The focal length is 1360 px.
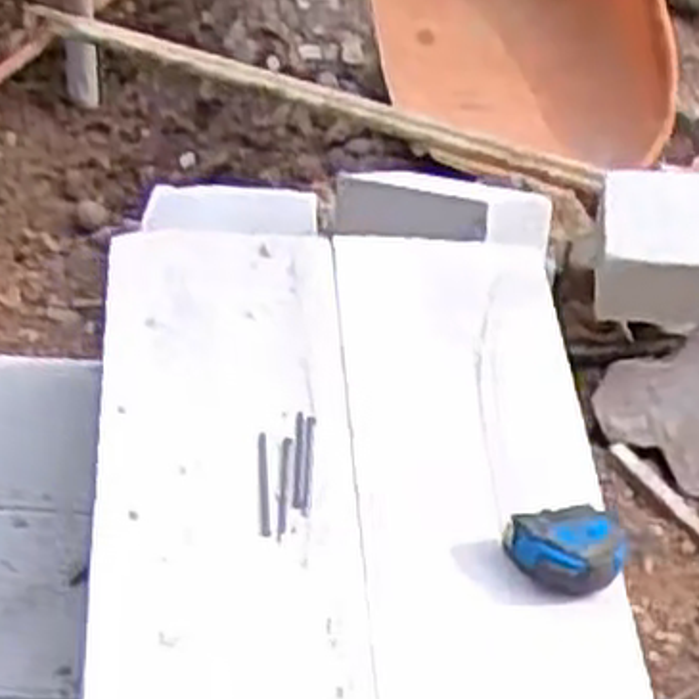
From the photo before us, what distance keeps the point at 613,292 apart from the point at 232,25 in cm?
68.9

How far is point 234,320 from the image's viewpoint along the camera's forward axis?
1124mm

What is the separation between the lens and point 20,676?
1.068 m

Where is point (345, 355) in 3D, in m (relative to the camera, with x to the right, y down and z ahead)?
(-0.003, 0.005, 1.117)

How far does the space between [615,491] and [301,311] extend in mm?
491

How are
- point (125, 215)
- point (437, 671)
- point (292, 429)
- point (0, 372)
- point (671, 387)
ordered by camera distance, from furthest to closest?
point (125, 215), point (671, 387), point (0, 372), point (292, 429), point (437, 671)

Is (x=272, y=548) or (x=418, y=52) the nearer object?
(x=272, y=548)

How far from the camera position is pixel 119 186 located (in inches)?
72.01

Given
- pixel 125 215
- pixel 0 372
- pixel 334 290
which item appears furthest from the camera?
pixel 125 215

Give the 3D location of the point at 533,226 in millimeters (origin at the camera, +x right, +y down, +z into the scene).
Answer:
(174, -114, 1303)

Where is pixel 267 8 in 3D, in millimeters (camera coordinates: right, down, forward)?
(-107, -441, 1832)

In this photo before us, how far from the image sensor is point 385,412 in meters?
1.083

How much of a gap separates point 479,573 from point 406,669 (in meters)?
0.104

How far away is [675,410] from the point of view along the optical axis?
4.855 ft

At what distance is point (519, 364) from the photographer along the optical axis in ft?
3.765

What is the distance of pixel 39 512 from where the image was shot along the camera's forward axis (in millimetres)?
1169

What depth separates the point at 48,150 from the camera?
1852 mm

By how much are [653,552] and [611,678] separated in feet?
1.631

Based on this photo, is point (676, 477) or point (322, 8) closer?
point (676, 477)

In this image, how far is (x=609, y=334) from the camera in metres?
1.520

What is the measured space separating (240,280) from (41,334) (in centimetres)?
43.6

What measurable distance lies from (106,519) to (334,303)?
0.947 ft

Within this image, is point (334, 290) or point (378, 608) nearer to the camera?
point (378, 608)
